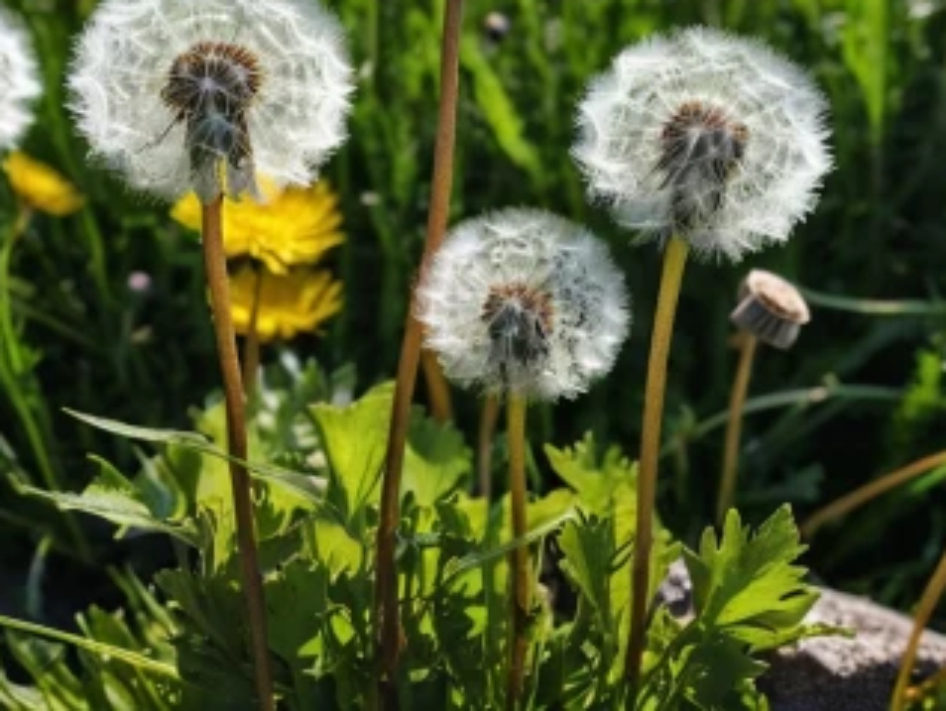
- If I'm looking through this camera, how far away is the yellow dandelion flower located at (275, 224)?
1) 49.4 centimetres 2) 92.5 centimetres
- 1) 49.4 centimetres
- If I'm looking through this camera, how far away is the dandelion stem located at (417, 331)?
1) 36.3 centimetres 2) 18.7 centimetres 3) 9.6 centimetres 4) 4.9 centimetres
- 1) 36.3 centimetres
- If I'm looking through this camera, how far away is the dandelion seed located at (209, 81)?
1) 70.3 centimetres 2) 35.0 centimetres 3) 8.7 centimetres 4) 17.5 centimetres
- 2) 35.0 centimetres
